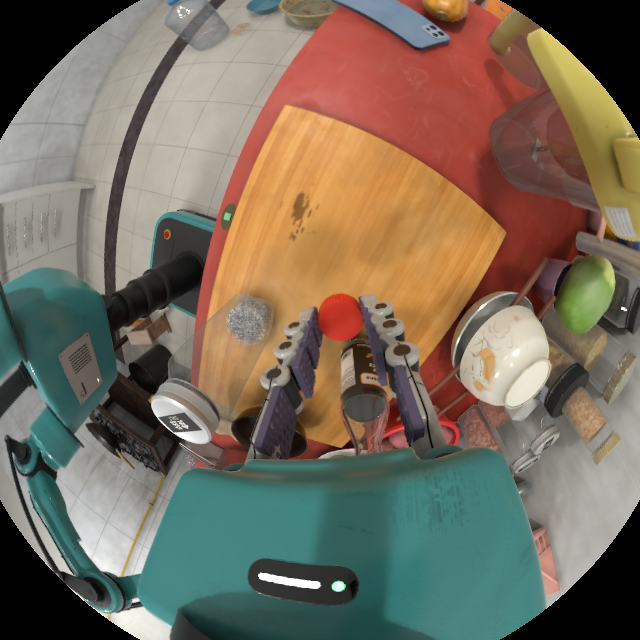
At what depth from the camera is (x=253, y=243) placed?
0.224m

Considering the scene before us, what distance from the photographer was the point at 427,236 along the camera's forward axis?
20.5 cm

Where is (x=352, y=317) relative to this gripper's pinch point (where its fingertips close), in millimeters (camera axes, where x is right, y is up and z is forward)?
(9, 6, 4)

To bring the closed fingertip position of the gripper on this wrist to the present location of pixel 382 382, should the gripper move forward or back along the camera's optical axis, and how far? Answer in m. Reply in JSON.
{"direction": "back", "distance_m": 0.047}

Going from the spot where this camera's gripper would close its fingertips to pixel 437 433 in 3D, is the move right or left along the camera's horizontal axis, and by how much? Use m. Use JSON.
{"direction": "right", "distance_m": 0.023}

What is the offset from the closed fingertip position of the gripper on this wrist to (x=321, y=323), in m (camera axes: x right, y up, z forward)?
(-0.013, 0.002, 0.008)

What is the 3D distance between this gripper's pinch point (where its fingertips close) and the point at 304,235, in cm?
11.8

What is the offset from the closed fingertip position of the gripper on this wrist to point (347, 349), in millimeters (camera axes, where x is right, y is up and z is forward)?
(18, -30, 103)

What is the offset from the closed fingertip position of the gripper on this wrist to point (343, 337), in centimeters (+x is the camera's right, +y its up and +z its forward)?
(0.3, -0.8, 1.2)

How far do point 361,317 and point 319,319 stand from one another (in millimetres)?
30

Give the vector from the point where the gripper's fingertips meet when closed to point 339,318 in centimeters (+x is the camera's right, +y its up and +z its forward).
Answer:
(0.0, 0.5, 0.6)

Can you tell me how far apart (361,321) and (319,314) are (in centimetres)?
3.0

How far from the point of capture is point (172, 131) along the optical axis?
2.410ft

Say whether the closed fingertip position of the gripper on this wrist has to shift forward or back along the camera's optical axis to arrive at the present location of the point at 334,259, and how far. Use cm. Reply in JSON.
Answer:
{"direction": "forward", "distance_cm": 7.7}

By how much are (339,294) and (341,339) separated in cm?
3.3

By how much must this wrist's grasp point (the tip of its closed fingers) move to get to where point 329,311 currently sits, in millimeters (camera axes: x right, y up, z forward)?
(-8, 10, 4)

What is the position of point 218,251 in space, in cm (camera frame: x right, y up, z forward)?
(-12.7, 8.5, 24.7)

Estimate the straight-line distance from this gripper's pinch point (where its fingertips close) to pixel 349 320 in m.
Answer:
0.010

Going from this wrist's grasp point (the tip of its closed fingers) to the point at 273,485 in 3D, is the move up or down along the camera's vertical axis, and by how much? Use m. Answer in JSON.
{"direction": "down", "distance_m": 0.031}

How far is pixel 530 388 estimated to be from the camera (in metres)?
0.159
